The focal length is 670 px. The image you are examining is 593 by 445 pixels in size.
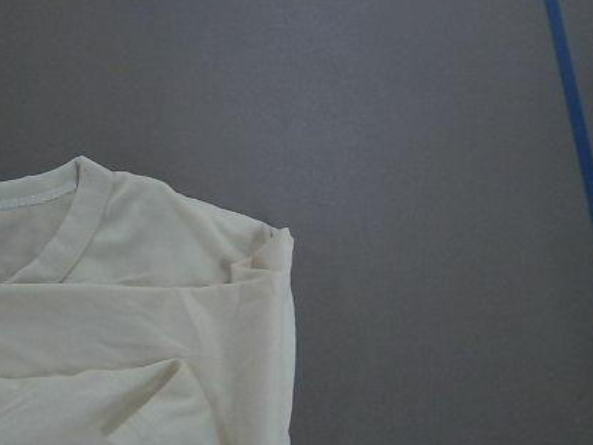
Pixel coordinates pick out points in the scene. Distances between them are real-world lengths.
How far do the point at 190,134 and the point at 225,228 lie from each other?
6.1 centimetres

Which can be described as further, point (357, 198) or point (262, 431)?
point (357, 198)

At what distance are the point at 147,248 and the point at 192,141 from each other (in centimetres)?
7.0

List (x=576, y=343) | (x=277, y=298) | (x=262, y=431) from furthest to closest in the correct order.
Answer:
(x=576, y=343), (x=277, y=298), (x=262, y=431)

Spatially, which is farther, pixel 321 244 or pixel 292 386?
pixel 321 244

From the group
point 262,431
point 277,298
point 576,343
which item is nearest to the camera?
point 262,431

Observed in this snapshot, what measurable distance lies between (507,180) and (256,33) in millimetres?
182

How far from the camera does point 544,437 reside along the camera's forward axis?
0.374 meters

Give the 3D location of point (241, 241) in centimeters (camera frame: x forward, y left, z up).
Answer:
(37.2, 3.1, -1.0)

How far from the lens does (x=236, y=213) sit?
14.92 inches

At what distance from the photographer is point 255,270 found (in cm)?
36.8

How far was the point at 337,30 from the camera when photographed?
0.435 meters

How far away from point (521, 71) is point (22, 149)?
32.1cm

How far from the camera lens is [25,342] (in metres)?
0.332

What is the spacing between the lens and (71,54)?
38.9 cm

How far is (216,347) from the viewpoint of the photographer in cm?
35.0

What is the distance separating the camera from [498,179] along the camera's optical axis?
16.65 inches

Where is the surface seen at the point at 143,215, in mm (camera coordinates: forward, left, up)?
(366, 84, 4)

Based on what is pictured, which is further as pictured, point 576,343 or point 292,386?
point 576,343

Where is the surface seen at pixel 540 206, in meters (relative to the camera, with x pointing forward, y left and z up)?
(0.422, -0.151, 0.010)

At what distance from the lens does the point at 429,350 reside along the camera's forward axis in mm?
376

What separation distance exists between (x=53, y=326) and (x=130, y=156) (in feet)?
0.338

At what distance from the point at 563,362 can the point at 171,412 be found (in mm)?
224
